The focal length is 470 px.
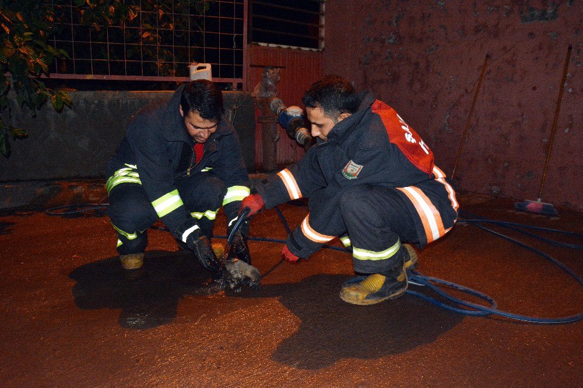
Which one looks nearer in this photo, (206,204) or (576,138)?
(206,204)

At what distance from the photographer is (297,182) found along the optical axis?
3107 mm

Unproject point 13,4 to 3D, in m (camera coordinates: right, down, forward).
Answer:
(-2.66, -1.81, 4.54)

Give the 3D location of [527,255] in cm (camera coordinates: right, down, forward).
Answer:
(177, 46, 355)

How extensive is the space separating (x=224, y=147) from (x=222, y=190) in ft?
0.99

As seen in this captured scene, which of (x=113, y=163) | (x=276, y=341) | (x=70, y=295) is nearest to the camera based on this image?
(x=276, y=341)

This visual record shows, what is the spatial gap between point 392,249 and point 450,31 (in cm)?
409

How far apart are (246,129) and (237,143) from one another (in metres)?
2.71

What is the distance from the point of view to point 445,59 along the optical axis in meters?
5.81

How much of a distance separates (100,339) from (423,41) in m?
5.24

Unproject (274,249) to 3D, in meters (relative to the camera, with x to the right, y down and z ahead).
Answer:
(-0.13, 0.43, 3.62)

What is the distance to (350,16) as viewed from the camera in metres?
6.77

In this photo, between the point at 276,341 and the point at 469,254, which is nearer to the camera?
the point at 276,341

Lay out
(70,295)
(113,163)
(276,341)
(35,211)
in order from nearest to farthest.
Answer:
(276,341)
(70,295)
(113,163)
(35,211)

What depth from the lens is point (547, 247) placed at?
376 cm

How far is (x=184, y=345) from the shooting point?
2.22 meters

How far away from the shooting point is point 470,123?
5711 mm

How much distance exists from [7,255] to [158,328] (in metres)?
1.67

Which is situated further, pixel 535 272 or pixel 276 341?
pixel 535 272

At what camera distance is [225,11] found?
6094mm

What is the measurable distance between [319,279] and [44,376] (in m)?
1.64

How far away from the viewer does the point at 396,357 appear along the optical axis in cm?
216

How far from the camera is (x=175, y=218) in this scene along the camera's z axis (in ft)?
9.57
